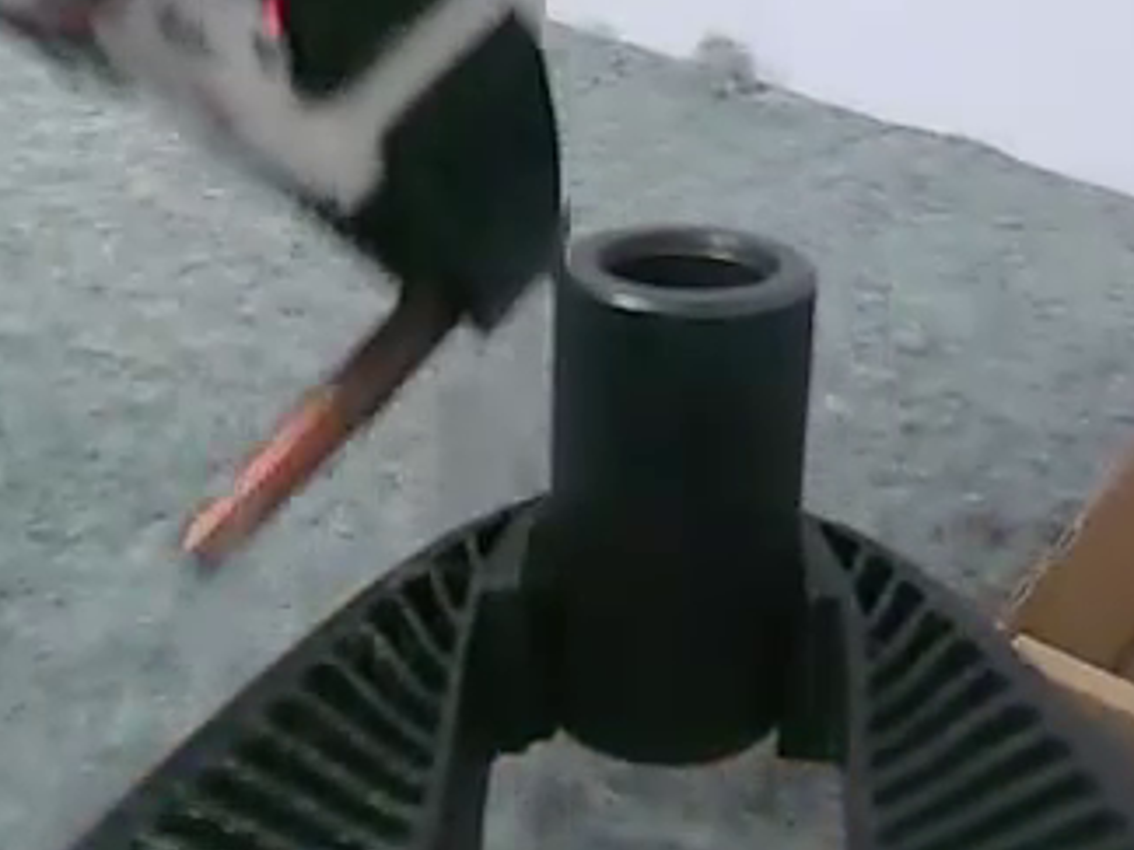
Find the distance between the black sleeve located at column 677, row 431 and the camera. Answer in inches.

Maybe 4.2 inches.

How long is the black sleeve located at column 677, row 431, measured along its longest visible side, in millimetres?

39 millimetres end to end.

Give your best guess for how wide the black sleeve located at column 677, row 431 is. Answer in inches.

I'd put it at 0.7 inches.

